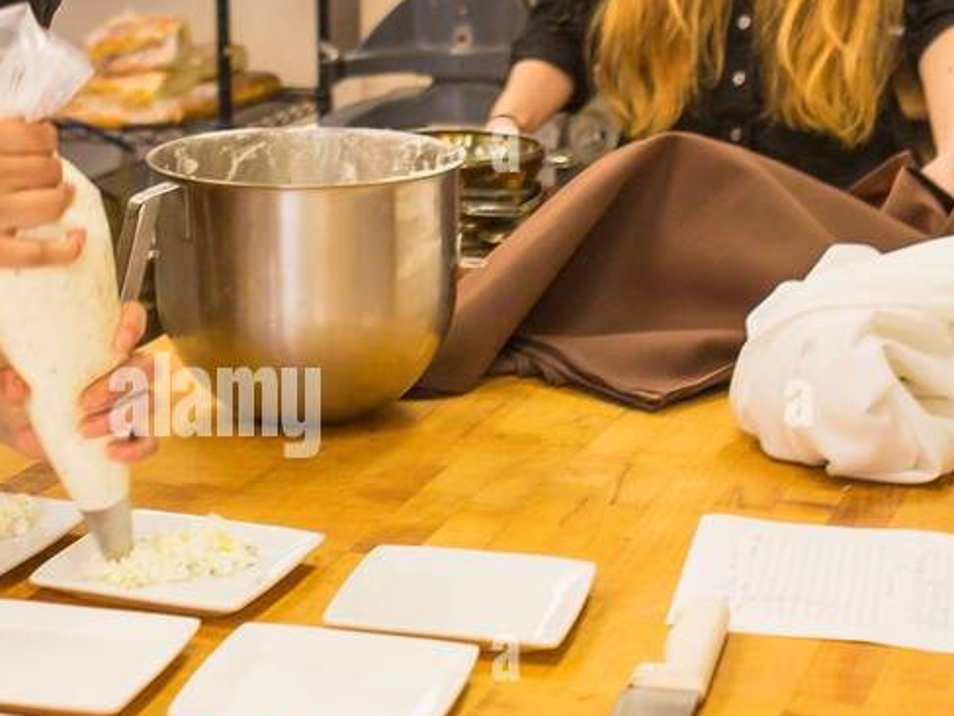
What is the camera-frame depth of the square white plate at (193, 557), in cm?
178.5
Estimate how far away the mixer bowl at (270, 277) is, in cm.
209.4
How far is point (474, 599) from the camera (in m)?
1.744
